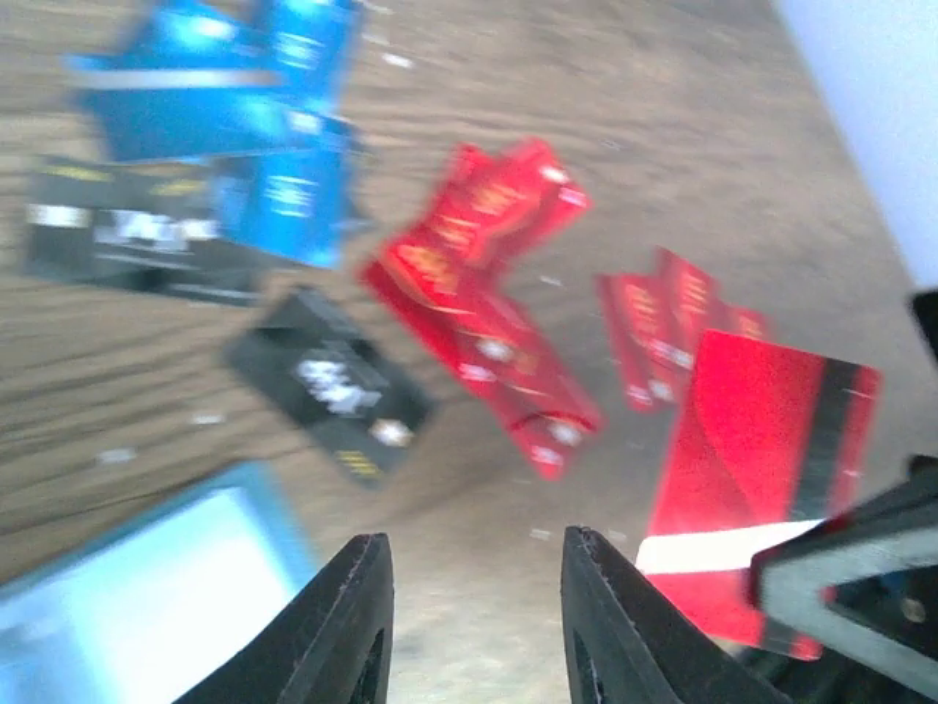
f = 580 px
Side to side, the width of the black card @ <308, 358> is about 5 centimeters.
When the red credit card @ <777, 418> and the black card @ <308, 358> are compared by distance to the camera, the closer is the red credit card.
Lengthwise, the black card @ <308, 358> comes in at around 8 centimeters.
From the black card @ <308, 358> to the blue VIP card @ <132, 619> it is 11 centimeters.
